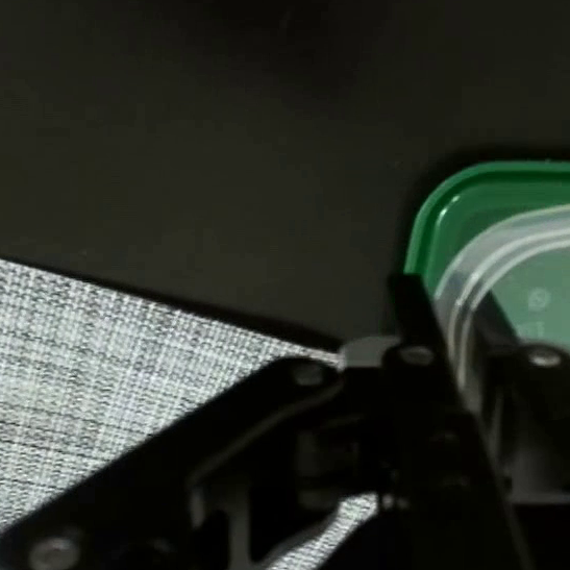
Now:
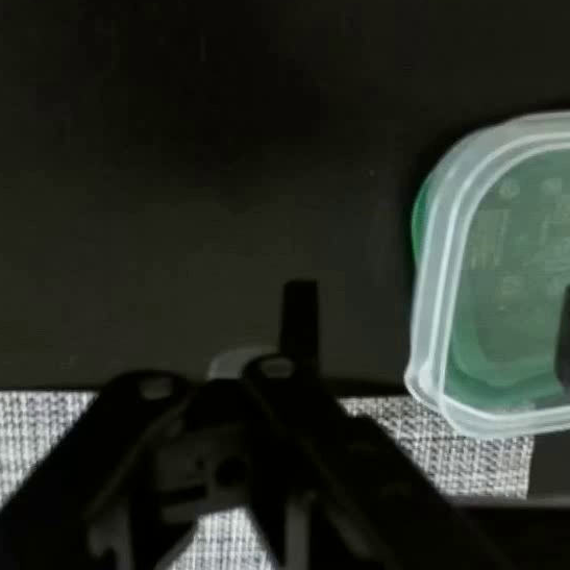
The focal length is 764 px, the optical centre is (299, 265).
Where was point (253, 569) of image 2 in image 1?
hidden
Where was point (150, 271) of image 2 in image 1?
[178, 194]
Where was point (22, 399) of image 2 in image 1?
[31, 275]
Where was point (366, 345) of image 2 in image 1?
[341, 307]
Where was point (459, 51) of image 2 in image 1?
[501, 82]
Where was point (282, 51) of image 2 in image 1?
[353, 38]
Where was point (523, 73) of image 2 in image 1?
[547, 116]
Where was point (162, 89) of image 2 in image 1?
[239, 40]
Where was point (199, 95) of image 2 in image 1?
[270, 55]
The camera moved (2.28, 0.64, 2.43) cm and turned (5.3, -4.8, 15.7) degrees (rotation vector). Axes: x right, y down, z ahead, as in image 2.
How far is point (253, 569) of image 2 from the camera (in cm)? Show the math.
Match in image 1: hidden, so can't triangulate
Depth by eye ≈ 26.3 cm
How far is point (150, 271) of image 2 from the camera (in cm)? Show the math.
Match in image 1: (178, 194)
Lens distortion: small
With the camera's turn undone = (178, 194) rotated by (-5.3, 4.8, -15.7) degrees = (237, 291)
Parallax in x = 237 - 150 = 87 px
Pixels from centre = 237 - 299 = -62 px
Depth = (focal length × move right - pixels from centre × move ahead) / parallax = (764 × 2.28 - (-62) × 2.43) / 87 = (1741.92 - (-150.66)) / 87 = 1892.58 / 87 = 21.8 cm
